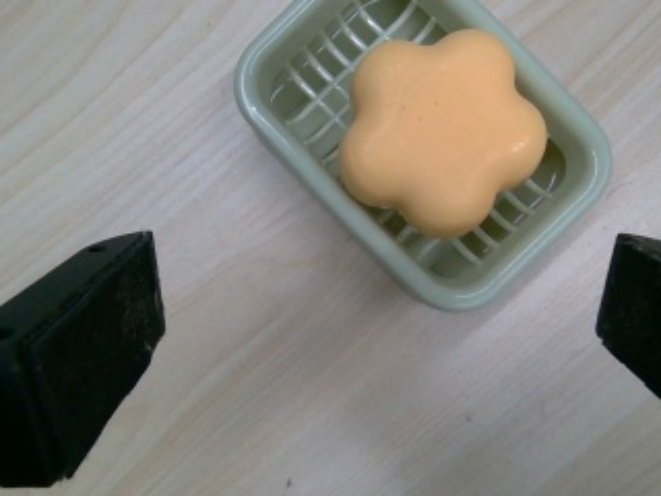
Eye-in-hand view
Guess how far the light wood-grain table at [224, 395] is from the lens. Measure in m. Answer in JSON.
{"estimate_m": 0.189}
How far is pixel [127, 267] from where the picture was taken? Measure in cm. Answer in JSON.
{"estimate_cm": 8.2}
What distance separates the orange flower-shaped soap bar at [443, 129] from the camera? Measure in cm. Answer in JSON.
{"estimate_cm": 13.2}
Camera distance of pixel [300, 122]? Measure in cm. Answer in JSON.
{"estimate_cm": 17.4}
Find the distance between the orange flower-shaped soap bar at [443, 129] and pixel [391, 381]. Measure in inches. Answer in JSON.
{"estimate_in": 4.1}
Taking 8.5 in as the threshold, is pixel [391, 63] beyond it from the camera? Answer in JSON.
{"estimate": false}
